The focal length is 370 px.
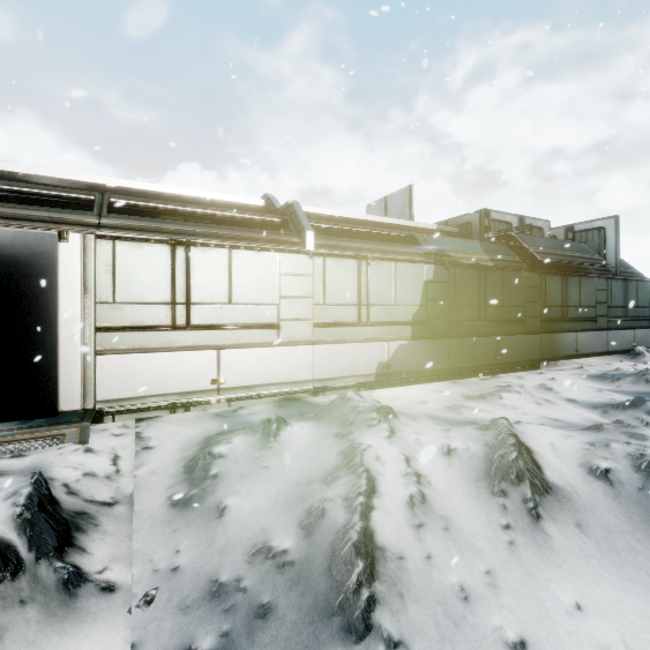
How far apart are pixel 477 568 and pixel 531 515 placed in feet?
3.19

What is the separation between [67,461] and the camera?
173 inches

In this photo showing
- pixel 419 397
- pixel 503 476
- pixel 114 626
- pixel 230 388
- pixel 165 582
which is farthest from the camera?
pixel 419 397

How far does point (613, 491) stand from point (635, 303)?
479 inches

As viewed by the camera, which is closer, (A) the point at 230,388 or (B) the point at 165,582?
(B) the point at 165,582

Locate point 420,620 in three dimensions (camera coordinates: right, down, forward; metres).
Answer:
(0.69, 2.10, 2.70)

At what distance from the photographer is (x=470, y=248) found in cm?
1029

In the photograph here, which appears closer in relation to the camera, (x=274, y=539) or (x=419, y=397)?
(x=274, y=539)

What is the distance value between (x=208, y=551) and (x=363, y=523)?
1.41 m

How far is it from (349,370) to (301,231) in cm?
306

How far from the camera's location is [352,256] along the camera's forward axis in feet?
25.1

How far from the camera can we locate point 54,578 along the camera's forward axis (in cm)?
292

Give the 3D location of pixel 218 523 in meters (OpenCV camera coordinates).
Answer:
(-1.01, 1.89, 3.66)

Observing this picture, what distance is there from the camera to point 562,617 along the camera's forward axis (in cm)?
284

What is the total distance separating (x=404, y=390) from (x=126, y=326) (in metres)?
5.48

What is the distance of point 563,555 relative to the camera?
11.1ft

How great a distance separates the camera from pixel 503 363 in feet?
32.3

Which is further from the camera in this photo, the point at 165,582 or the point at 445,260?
the point at 445,260

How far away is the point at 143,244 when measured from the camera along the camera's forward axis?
19.5ft

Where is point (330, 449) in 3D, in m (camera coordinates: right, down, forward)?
(0.08, 1.48, 4.48)

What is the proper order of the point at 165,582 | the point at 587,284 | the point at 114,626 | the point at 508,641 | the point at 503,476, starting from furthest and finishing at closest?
the point at 587,284 > the point at 503,476 > the point at 165,582 > the point at 114,626 > the point at 508,641

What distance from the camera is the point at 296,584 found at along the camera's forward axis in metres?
2.94

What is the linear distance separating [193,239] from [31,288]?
7.93 feet
